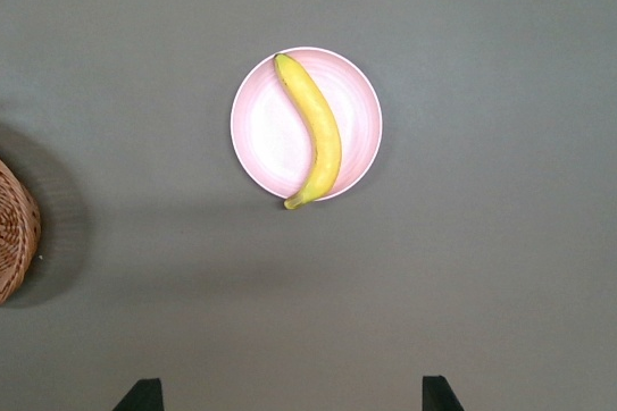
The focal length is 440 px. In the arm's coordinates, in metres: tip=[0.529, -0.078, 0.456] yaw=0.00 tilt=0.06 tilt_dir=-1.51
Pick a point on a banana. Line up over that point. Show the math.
Banana: at (305, 94)
Going straight down, the gripper lands at: (309, 209)
Offset right in the image ≈ -0.003 m
Offset up in the image ≈ 0.150 m
Image right, in the arm's axes = (cos(yaw), sin(yaw)) = (cos(0.00), sin(0.00)) = (1.000, 0.000)
Image up, in the arm's axes = (-sin(yaw), cos(yaw)) = (0.000, 1.000)
Move = offset right × image right + offset up × image up = -0.003 × (1.000, 0.000) + 0.150 × (0.000, 1.000) = (-0.003, 0.150) m
New position = tip + move = (0.529, -0.078) + (-0.003, 0.150) = (0.526, 0.072) m
Distance to move = √((-0.003)² + 0.150²) = 0.150 m
Lined up already (within 0.02 m)? 0.150 ≥ 0.02, so no
